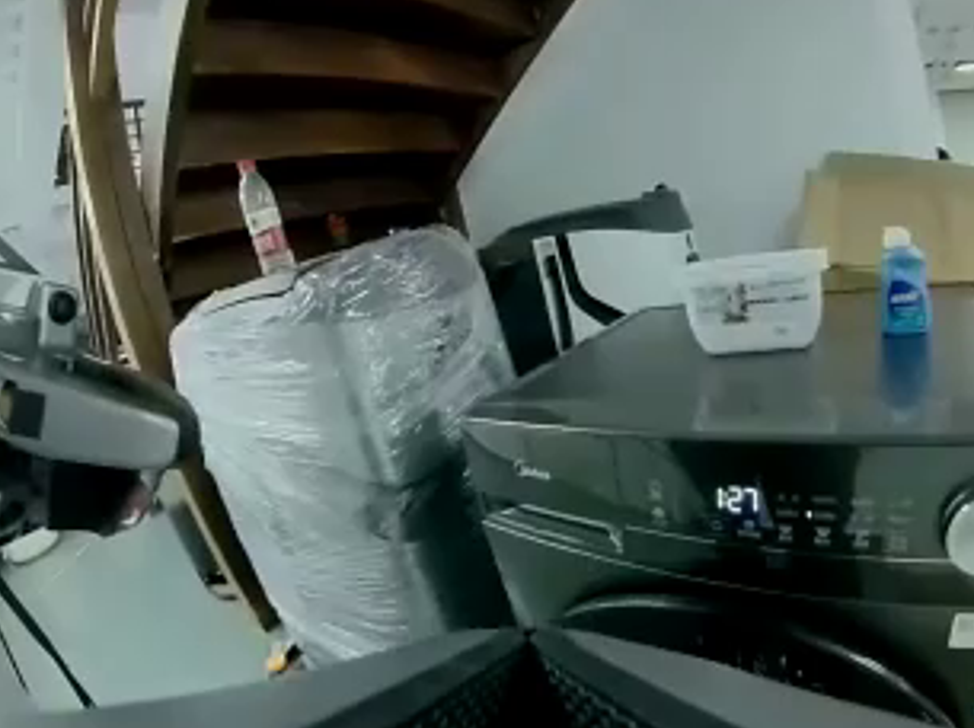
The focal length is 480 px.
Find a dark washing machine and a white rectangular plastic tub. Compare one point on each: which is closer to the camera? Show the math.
Dark washing machine: pixel (873, 518), depth ≈ 29.2 cm
White rectangular plastic tub: pixel (745, 304), depth ≈ 48.6 cm
Depths: 29.2 < 48.6
Answer: dark washing machine
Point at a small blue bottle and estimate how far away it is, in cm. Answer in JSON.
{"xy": [908, 311], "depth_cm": 43.5}
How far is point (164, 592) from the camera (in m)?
1.731
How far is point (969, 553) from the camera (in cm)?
24.6
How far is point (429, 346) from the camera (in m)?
0.853
